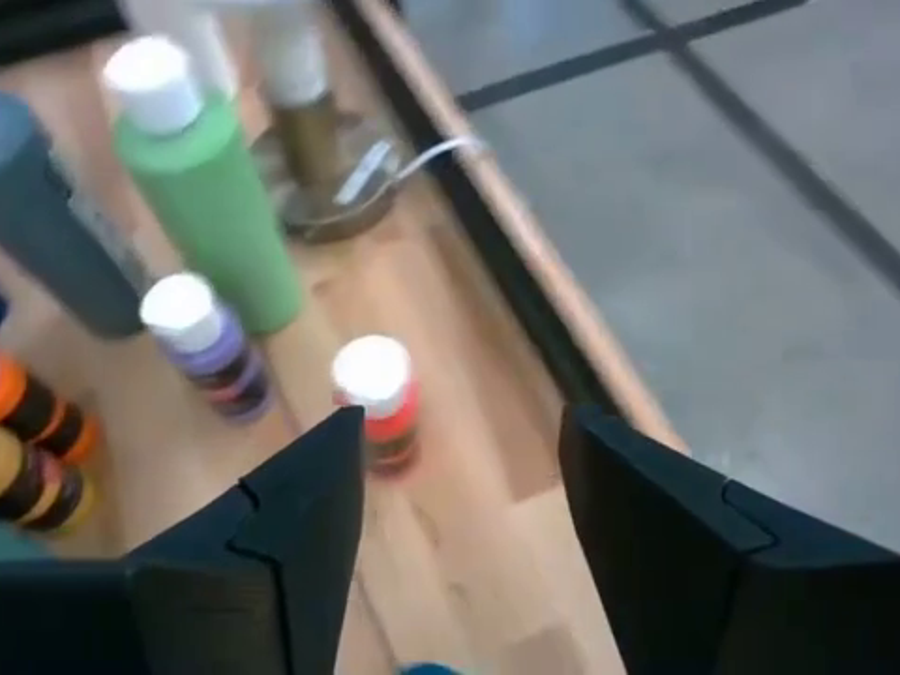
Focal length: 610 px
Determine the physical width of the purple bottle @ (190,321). Approx. 3.0 centimeters
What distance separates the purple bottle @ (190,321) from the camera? Approx. 23.8 centimeters
